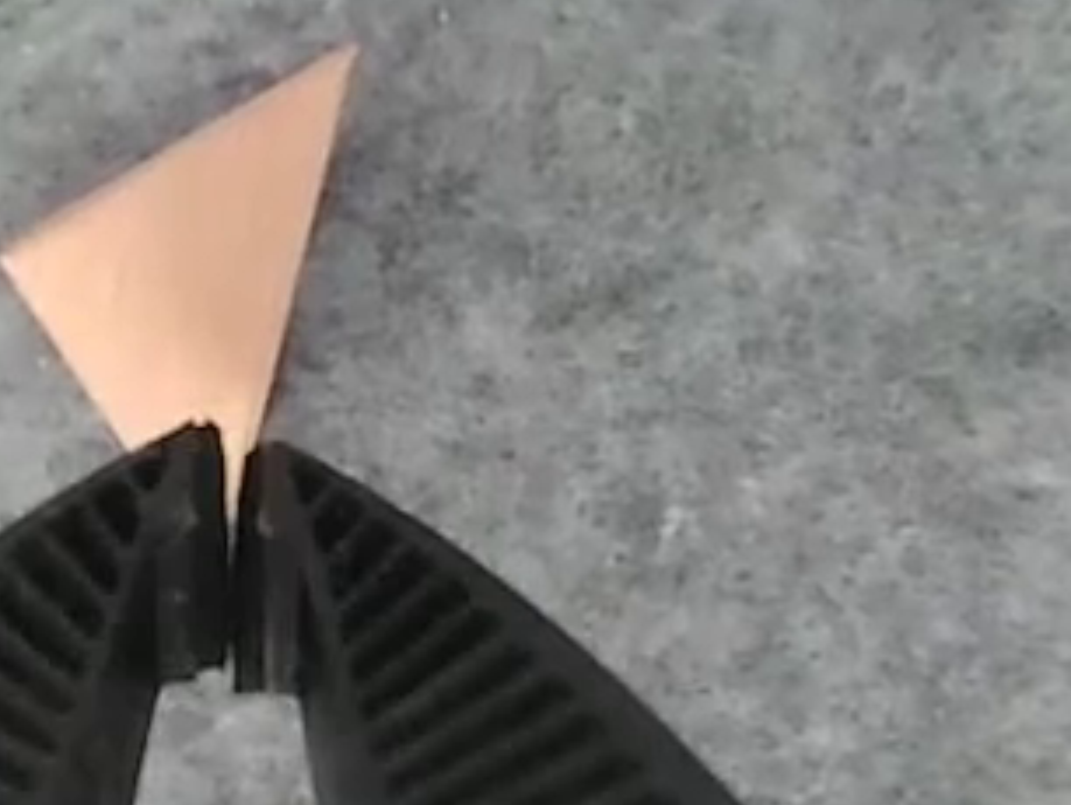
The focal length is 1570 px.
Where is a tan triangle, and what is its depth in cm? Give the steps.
Position in the image: (162, 281)
Opposite edges: (56, 214), (296, 276)
Span in pixels = √((296 - 56)² + (276 - 214)²) = 248 px
Actual span ≈ 2.1 cm
Depth = focal length · actual span / span in pixels = 1570 · 2.1 / 248 = 13.3 cm
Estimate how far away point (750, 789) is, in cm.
14.9
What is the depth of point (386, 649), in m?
0.106
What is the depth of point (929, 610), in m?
0.144
